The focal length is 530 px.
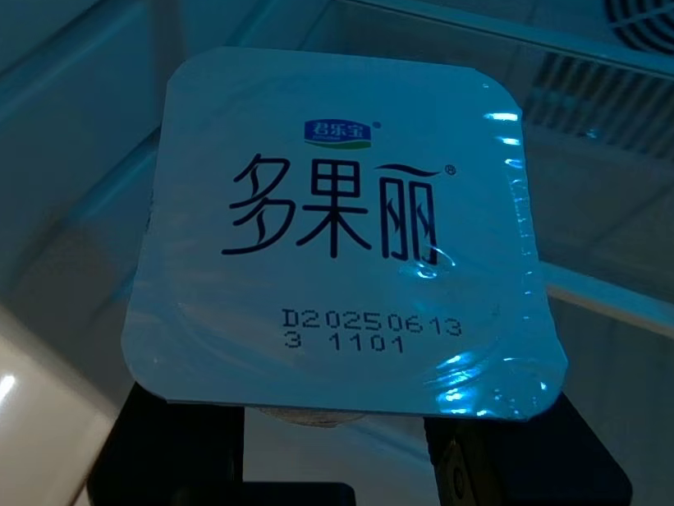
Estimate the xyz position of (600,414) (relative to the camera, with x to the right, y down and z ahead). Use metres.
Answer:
(0.146, 0.090, 0.313)

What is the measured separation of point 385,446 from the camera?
0.301 meters

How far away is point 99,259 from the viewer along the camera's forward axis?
17.1cm

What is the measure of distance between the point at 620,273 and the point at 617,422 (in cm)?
10.2

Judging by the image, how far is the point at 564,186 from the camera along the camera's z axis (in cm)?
34.8

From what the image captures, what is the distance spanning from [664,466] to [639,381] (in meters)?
0.046

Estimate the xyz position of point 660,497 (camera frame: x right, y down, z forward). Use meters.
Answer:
(0.165, 0.126, 0.292)

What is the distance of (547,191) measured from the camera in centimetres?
35.3

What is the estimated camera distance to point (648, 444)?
12.00 inches

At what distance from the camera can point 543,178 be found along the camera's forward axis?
13.83 inches

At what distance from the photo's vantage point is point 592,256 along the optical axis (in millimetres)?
367

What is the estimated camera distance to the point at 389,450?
11.79 inches

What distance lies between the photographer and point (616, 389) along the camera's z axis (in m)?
0.320

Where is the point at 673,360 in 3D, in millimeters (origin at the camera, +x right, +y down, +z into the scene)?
(193, 62, 330)
